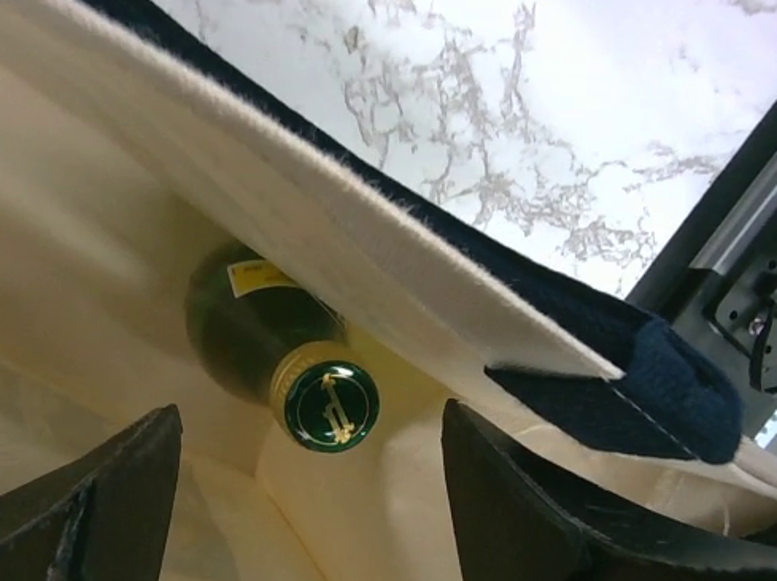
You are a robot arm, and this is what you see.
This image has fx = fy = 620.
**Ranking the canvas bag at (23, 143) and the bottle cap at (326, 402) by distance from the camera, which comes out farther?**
canvas bag

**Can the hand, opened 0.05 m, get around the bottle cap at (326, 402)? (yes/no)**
Yes

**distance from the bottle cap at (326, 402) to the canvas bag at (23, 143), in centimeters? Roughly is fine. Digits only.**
22

